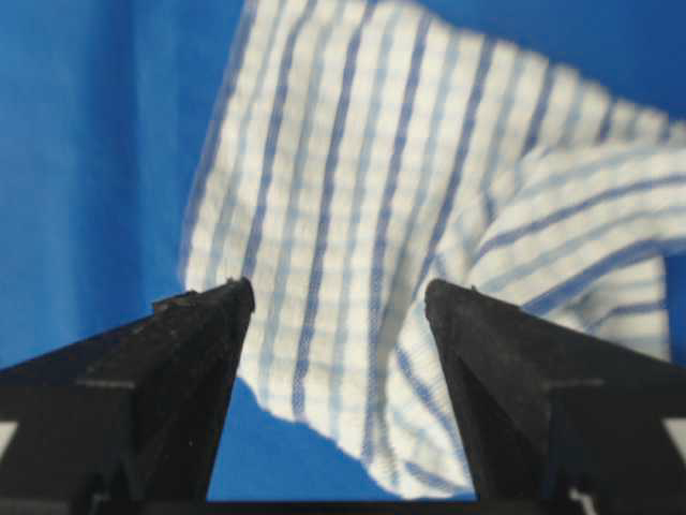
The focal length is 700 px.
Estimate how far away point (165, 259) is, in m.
0.282
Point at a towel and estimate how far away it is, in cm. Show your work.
Pixel: (393, 149)
Edges: (193, 188), (667, 324)
Size in pixels = √((667 − 193)² + (324 − 188)²) = 493 px
Actual size ≈ 19.7 cm
Distance from the camera = focal length × actual size ÷ size in pixels = 700 × 19.7 ÷ 493 = 28.0 cm
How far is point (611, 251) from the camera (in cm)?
27.1
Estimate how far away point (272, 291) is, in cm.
27.9
